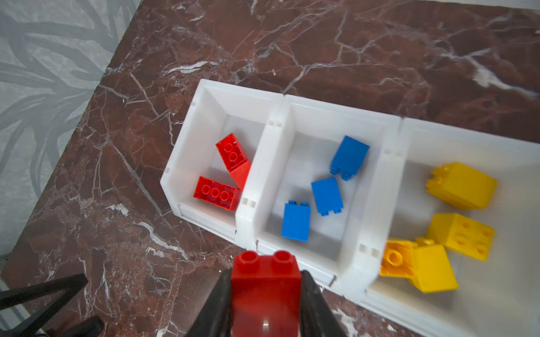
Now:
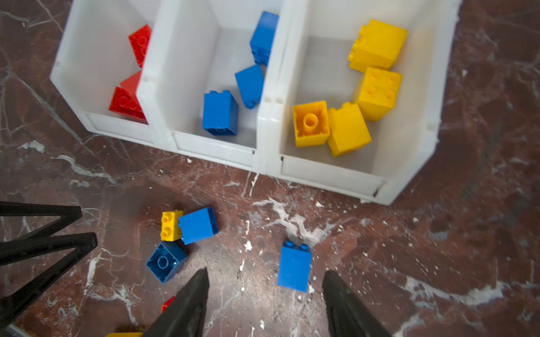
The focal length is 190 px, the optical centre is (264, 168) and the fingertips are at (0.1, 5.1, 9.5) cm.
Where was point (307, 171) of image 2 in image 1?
[389, 307]
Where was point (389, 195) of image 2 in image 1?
out of view
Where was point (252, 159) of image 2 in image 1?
[332, 282]
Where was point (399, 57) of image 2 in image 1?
[488, 205]
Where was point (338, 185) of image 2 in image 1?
[423, 329]
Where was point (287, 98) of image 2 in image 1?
[382, 251]
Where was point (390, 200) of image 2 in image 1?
out of view
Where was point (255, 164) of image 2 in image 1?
[335, 287]
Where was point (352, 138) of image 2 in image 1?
[437, 280]
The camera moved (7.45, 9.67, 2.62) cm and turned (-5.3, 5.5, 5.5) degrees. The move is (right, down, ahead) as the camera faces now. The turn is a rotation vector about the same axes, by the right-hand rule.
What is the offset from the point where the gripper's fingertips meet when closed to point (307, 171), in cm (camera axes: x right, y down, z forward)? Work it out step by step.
In image 1: (389, 307)
Lens distortion: small, but non-square pixels can throw off triangulation
Depth ≈ 18.3 cm
Right of the camera = (x − centre x) × depth ÷ focal length = (307 − 264) × 18.3 ÷ 190 = 4.1 cm
Down from the camera = (y − centre y) × depth ÷ focal length = (171 − 168) × 18.3 ÷ 190 = 0.3 cm
From the fingertips = (right, down, depth) − fingertips = (4.1, 0.3, 18.3) − (0.1, 5.1, 9.5) = (4.0, -4.8, 8.8) cm
Is that point where the fingertips would close? no
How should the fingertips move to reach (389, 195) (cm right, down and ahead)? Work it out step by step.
In image 1: out of view, so can't triangulate
Depth ≈ 17.1 cm
Right of the camera = (x − centre x) × depth ÷ focal length = (389 − 264) × 17.1 ÷ 190 = 11.2 cm
Down from the camera = (y − centre y) × depth ÷ focal length = (195 − 168) × 17.1 ÷ 190 = 2.4 cm
From the fingertips = (right, down, depth) − fingertips = (11.2, 2.4, 17.1) − (0.1, 5.1, 9.5) = (11.1, -2.7, 7.6) cm
Is that point where the fingertips would close? no
